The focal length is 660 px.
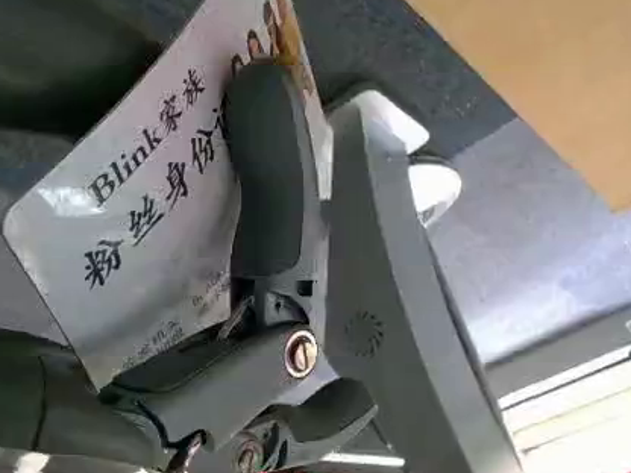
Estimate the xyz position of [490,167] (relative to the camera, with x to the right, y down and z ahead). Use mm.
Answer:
(469, -189, 1822)

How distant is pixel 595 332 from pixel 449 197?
5.849ft

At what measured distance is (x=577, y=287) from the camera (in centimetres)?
277.6

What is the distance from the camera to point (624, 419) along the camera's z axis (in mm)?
3236

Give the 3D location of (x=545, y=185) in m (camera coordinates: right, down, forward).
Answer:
(0.668, -0.151, 1.988)

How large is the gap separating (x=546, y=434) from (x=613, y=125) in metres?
3.275

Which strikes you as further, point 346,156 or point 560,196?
point 560,196

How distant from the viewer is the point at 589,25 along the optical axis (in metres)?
0.357

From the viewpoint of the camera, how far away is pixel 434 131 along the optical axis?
5.292 feet

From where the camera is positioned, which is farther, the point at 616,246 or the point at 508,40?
the point at 616,246

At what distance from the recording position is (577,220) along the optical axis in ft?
7.361

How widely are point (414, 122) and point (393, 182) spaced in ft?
0.553

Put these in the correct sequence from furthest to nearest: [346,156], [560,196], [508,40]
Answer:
[560,196] > [346,156] > [508,40]

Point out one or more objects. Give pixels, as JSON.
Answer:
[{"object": "white glossy printed card", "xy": [163, 188]}]

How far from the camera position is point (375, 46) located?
4.341 feet

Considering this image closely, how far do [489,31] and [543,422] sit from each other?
3.420 metres

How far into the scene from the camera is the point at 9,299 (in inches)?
68.37

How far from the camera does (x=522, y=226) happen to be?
2.168 meters
